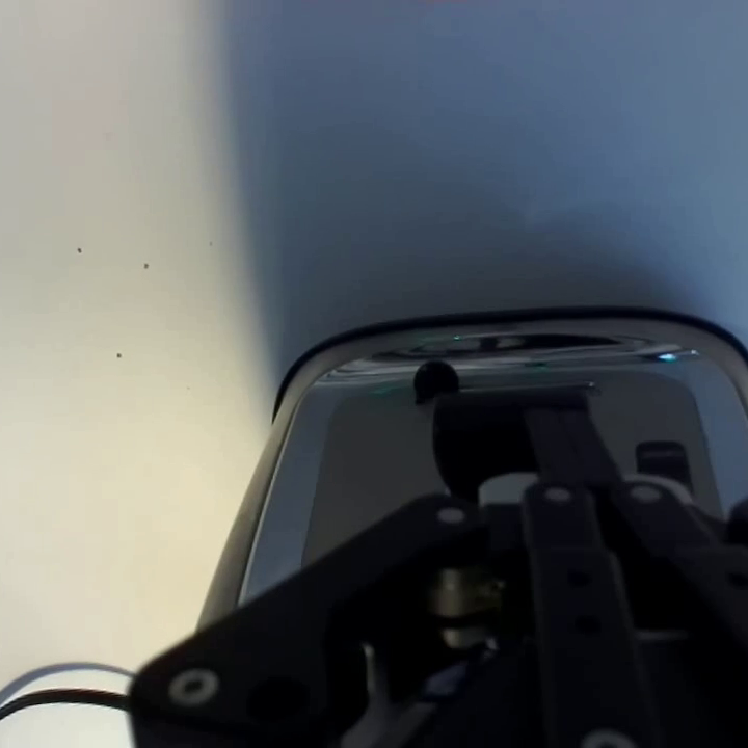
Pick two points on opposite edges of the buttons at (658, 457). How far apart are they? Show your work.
Real size ≈ 1.3 cm
Endpoints: (636, 449), (690, 469)
Apparent size = √((690 − 636)² + (469 − 449)²) = 58 px
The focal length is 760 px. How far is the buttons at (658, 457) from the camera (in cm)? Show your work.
Distance from the camera = focal length × real size ÷ apparent size = 760 × 1.3 ÷ 58 = 17.0 cm
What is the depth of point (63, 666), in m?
0.38
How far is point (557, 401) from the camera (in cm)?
17.4
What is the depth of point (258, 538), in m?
0.18
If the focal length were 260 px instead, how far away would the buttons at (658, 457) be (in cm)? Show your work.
Distance from the camera = focal length × real size ÷ apparent size = 260 × 1.3 ÷ 58 = 5.8 cm
